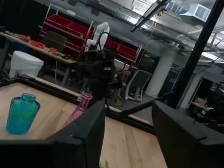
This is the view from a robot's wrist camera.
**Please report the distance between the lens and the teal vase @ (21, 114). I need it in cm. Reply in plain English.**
I'd say 39.2 centimetres.

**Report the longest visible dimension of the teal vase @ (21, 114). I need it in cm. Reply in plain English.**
10.6 centimetres or so.

